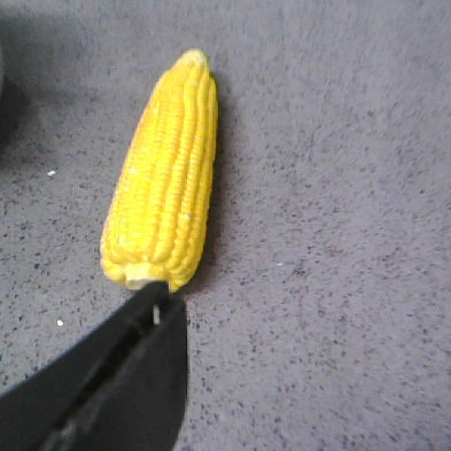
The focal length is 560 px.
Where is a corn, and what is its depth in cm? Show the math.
Pixel: (153, 239)
Endpoints: (125, 159), (211, 181)
Apparent size = sqrt((211 - 125)^2 + (181 - 159)^2) = 89 px
Physical size: about 4.8 cm
Distance from the camera = focal length * physical size / apparent size = 560 * 4.8 / 89 = 30.2 cm
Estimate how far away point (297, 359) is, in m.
0.278
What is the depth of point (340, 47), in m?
0.445
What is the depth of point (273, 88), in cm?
41.2
